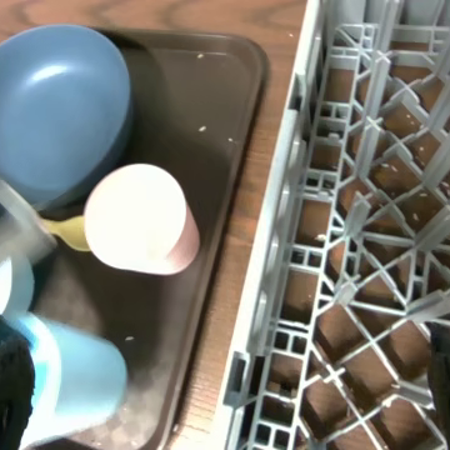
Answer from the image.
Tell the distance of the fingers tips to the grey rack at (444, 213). 23.6 cm in a straight line.
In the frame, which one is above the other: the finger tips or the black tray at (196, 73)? In the frame, the black tray at (196, 73) is above the finger tips.
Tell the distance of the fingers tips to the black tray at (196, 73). 37.2 cm in a straight line.
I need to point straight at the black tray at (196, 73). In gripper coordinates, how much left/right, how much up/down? It's 2.9 cm left and 3.9 cm up in the gripper's frame.
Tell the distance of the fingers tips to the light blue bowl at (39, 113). 42.4 cm in a straight line.
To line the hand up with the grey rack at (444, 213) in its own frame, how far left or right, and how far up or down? The alignment correction needed for the grey rack at (444, 213) in gripper coordinates is 14.8 cm right and 3.6 cm down.
